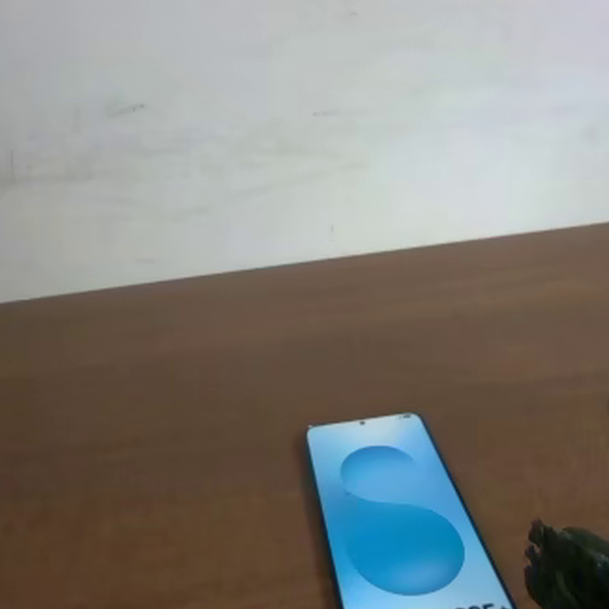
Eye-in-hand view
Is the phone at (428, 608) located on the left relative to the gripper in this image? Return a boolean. false
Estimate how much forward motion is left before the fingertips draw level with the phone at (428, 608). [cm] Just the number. 12
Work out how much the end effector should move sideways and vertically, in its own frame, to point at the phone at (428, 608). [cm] right by 7, down by 15
